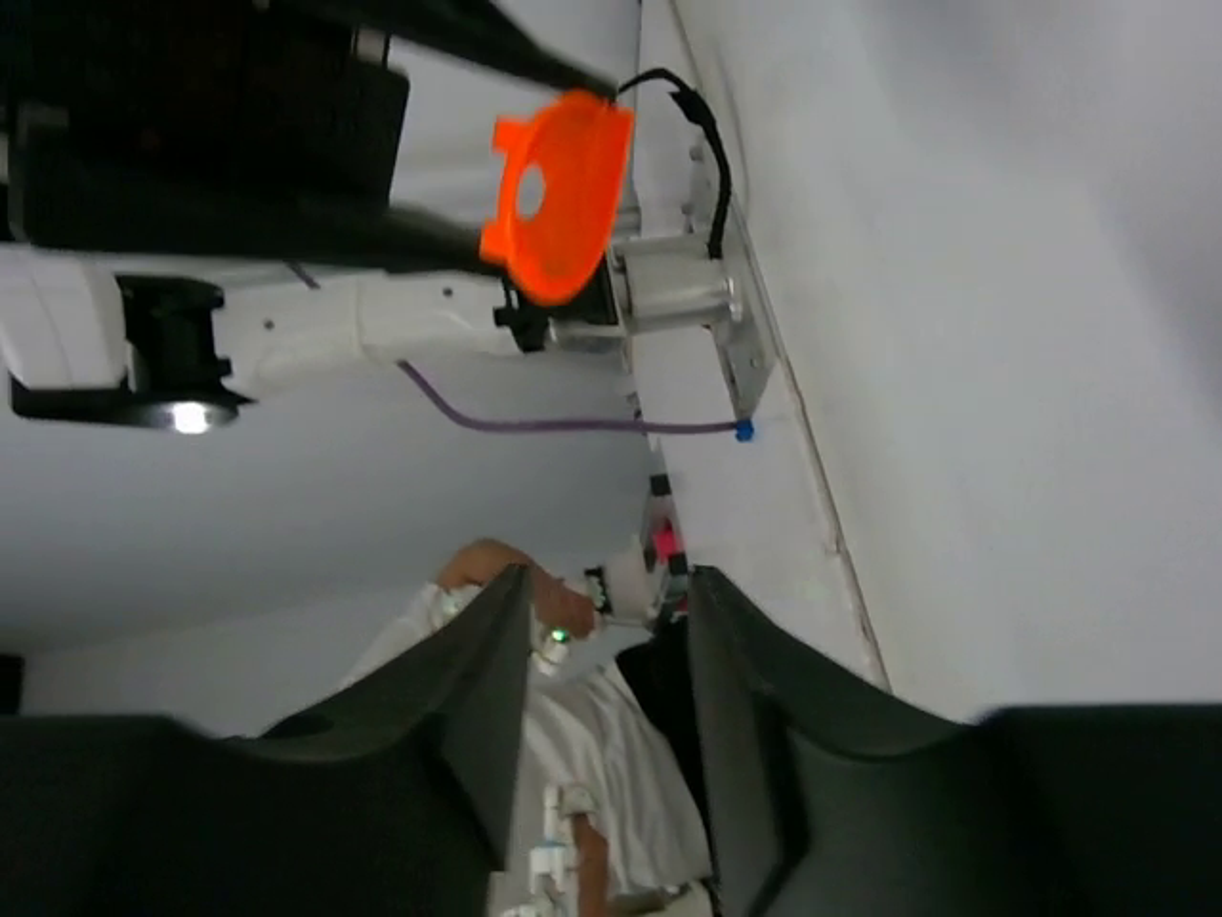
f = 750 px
Prompt: real length of the orange container at <579, 142>, in inches?
Response: I'd put the orange container at <579, 142> at 1.8 in.

